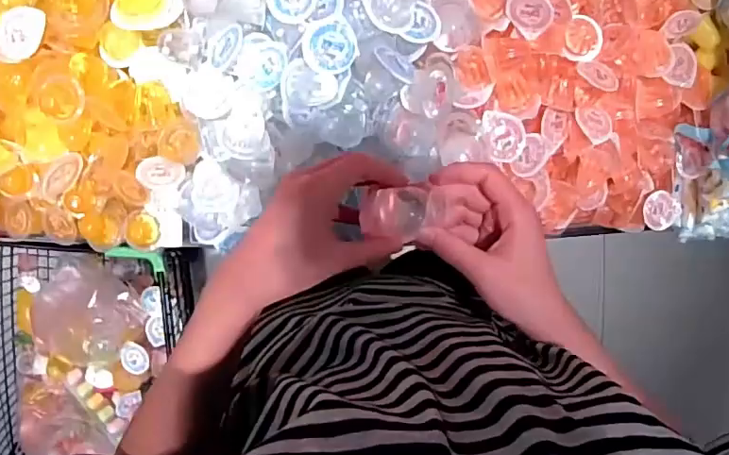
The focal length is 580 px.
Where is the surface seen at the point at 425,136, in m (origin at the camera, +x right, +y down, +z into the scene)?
(0.060, -0.087, 0.557)

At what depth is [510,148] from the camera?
57.4 centimetres

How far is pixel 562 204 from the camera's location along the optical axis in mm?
640

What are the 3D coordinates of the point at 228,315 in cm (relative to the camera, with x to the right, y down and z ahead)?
(-9.6, 6.5, 41.2)

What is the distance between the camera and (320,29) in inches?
18.71

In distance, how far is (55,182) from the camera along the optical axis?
51.7 centimetres

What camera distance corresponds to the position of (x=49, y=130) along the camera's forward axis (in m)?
0.483

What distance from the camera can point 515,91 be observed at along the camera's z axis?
0.566 m

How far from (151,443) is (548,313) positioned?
321mm

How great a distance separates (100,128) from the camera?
0.514 meters

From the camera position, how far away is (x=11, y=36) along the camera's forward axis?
43.1 centimetres

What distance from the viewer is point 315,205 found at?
413 millimetres

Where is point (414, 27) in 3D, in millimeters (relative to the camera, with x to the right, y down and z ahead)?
(47, -175, 494)
